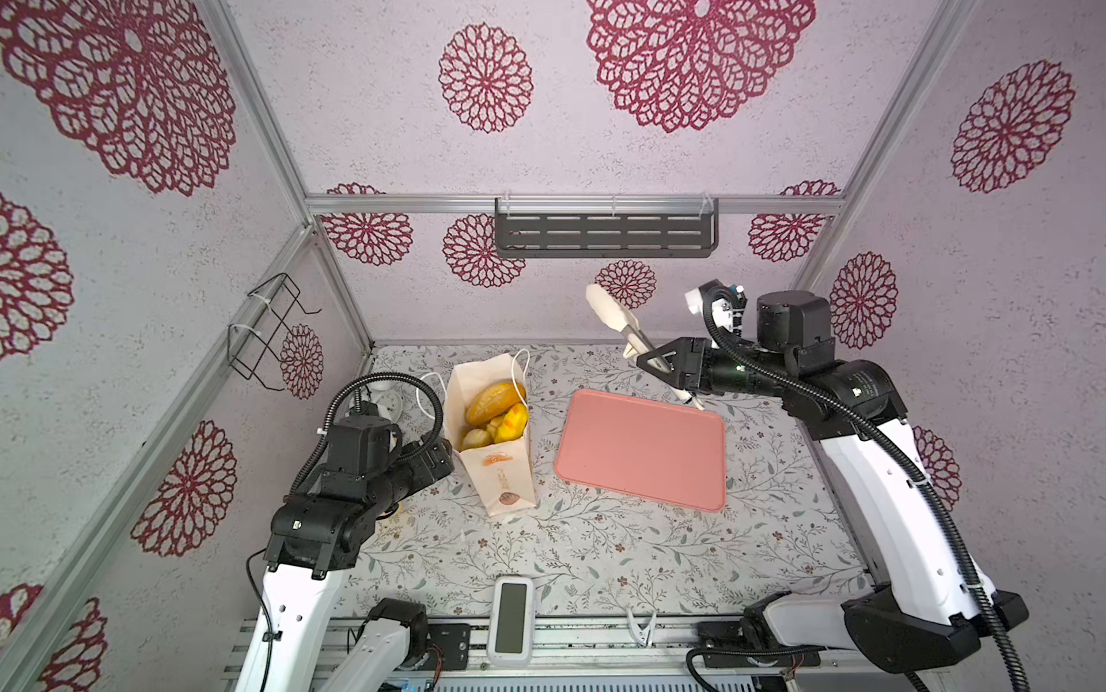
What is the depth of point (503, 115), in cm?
82.3
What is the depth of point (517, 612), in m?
0.76
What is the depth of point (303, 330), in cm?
97.7
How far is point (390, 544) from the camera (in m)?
0.88
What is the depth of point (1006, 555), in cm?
64.6
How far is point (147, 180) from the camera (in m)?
0.59
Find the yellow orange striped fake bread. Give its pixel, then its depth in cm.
(515, 420), 79.5 cm
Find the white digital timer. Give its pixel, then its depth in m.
(511, 613), 0.756 m
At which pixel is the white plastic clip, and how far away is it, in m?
(642, 637), 0.753 m
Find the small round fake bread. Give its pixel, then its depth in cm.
(476, 437), 80.7 cm
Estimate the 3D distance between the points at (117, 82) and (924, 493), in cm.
104.1
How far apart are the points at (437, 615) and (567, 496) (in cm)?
34.1
